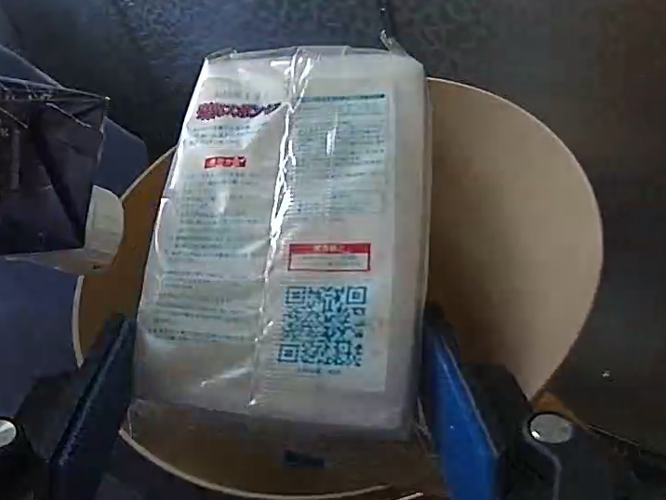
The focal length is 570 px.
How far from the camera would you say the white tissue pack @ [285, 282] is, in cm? About 11.2cm
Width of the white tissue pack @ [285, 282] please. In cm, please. About 5.9cm
